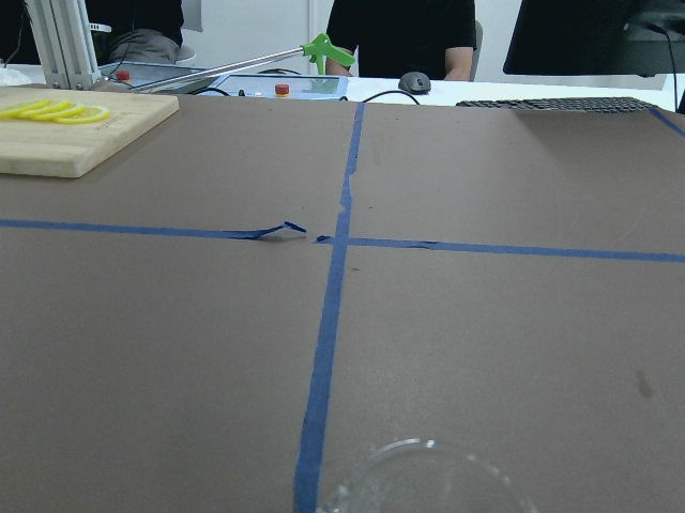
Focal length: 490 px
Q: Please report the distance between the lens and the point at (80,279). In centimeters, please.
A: Roughly 30.6cm from the viewpoint.
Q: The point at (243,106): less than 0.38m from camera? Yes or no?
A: No.
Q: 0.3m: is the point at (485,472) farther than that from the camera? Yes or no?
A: No.
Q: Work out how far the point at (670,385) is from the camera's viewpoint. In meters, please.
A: Somewhere near 0.244m.
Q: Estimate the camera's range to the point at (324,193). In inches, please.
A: Looks like 16.8in.
